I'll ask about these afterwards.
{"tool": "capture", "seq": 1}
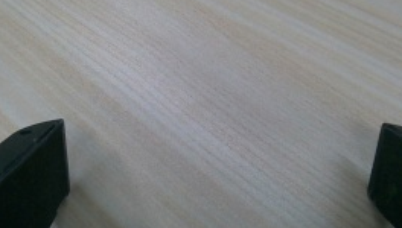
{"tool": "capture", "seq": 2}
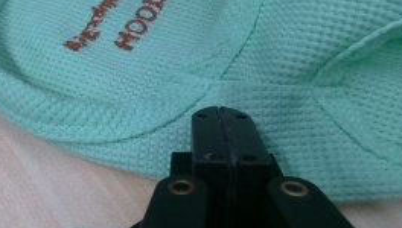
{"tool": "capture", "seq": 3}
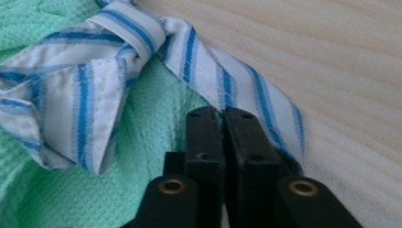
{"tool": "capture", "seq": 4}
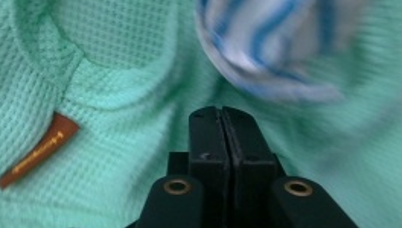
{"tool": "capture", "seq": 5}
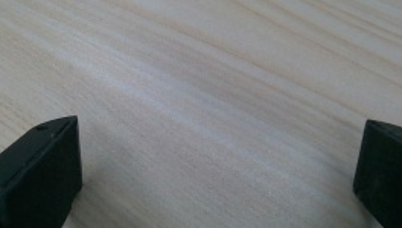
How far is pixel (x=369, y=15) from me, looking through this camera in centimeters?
13.8 cm
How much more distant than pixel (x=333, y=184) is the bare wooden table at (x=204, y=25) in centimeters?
2.7 cm
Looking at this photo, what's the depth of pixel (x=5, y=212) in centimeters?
5.4 cm
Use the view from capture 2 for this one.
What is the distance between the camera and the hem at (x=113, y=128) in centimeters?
11.8 cm
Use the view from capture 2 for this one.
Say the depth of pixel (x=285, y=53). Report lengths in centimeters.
10.5 cm
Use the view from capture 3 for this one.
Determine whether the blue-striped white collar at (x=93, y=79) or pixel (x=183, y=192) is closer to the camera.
pixel (x=183, y=192)
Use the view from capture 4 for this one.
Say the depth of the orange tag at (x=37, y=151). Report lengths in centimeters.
9.9 cm
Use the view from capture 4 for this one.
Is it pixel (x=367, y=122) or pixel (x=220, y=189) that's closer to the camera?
pixel (x=220, y=189)
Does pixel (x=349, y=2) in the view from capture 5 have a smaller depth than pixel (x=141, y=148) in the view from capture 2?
no
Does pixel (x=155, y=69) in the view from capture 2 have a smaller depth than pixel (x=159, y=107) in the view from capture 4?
no
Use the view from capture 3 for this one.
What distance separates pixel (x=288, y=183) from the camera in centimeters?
7.0 cm
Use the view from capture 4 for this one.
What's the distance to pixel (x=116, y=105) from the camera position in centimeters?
10.3 cm
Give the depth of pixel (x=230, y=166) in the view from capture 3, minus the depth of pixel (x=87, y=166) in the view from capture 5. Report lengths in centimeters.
-2.4 cm
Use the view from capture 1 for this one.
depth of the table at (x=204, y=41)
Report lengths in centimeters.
12.5 cm
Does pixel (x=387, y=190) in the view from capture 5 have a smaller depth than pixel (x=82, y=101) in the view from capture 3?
yes
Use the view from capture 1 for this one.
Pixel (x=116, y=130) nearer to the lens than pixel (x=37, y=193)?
no
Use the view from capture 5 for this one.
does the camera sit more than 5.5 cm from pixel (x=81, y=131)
yes
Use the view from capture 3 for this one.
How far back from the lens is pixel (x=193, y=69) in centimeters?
11.3 cm
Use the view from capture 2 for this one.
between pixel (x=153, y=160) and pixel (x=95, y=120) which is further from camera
pixel (x=95, y=120)
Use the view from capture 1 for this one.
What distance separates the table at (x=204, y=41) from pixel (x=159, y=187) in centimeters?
5.7 cm
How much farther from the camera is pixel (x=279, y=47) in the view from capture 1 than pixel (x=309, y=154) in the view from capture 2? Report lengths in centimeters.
3.1 cm
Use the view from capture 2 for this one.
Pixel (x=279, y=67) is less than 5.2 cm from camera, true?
no
